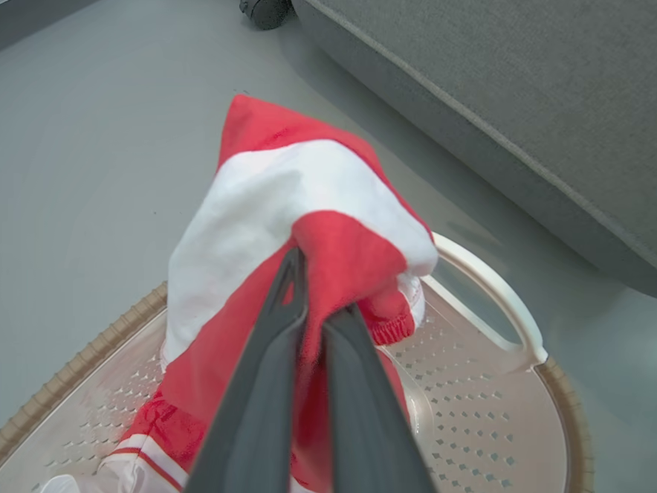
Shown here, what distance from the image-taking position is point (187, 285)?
0.128 meters

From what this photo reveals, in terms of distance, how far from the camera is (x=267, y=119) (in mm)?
117

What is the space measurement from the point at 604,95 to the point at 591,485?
234 millimetres

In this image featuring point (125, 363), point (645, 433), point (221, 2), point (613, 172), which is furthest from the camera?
point (221, 2)

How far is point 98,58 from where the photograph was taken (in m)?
0.427

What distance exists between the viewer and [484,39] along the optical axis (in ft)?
0.896

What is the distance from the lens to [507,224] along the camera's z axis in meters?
0.430

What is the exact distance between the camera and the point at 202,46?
1.509 ft

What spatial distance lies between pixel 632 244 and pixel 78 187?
20.28 inches

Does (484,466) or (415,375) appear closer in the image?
(484,466)

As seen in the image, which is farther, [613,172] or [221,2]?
[221,2]

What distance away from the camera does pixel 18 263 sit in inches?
12.71

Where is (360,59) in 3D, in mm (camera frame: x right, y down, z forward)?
(33, -194, 378)

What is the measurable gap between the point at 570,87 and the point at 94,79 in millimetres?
487

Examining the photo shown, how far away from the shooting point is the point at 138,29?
45.4 cm

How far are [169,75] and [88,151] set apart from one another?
139mm

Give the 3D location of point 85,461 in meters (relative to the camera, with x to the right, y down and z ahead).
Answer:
(-0.150, 0.134, 0.211)

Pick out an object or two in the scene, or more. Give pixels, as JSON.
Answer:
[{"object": "basket", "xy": [491, 299]}]
